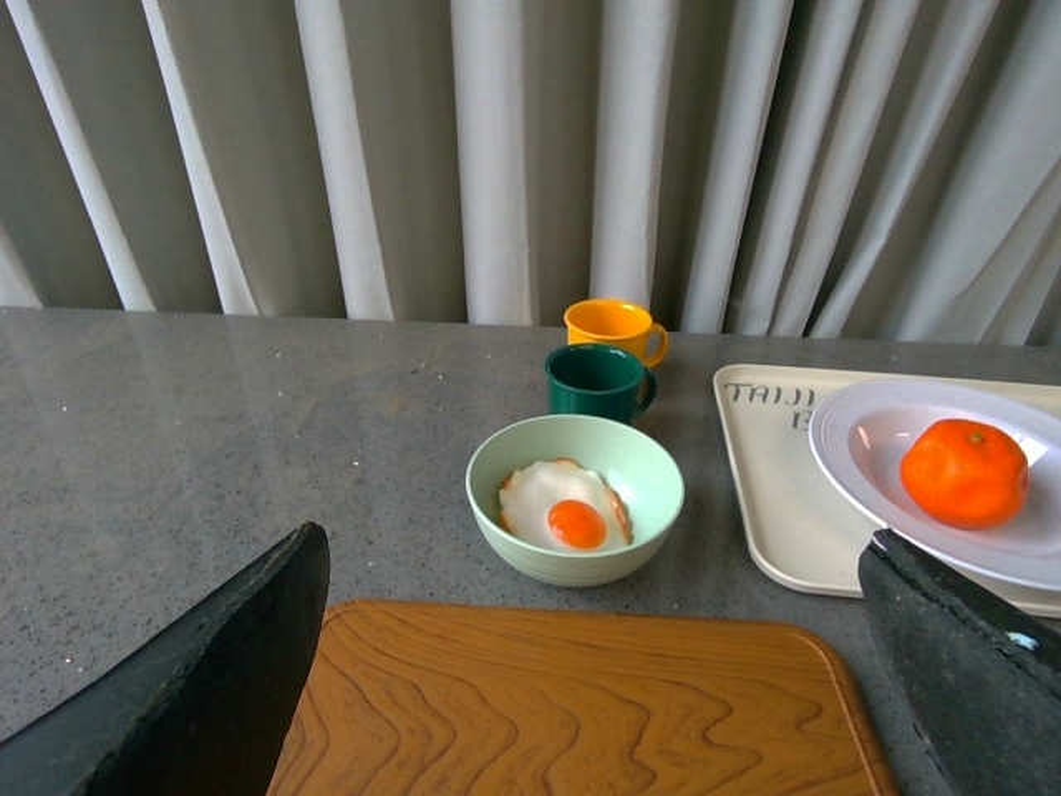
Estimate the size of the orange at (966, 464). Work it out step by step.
True size ≈ 6.7 cm
Edge pixels: (952, 524), (977, 424)
Size in pixels = √((977 − 952)² + (524 − 424)²) = 103 px
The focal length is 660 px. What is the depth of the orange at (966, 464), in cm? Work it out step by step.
Distance = focal length × true size ÷ size in pixels = 660 × 6.7 ÷ 103 = 42.9 cm
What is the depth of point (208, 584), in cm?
39.0
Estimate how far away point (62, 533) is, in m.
0.428
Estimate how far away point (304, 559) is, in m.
0.090
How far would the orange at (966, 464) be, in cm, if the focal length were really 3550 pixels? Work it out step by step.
Distance = focal length × true size ÷ size in pixels = 3550 × 6.7 ÷ 103 = 230.9 cm
